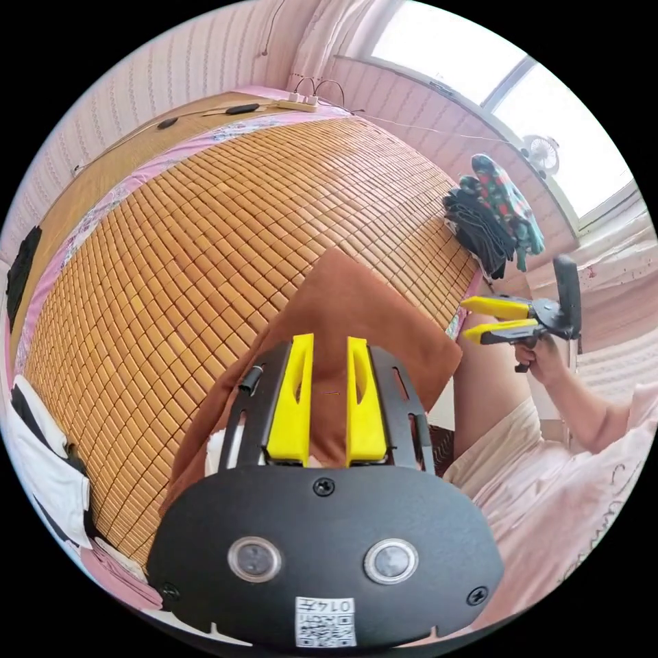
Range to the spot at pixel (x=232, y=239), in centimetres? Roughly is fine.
approximately 28 cm
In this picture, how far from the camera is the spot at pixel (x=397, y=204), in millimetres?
approximately 390 mm
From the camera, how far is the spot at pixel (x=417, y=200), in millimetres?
approximately 415 mm
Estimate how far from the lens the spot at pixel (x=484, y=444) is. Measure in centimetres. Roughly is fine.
approximately 24 cm
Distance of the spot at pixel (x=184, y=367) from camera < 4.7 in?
no
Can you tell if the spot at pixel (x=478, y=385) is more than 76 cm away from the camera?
no
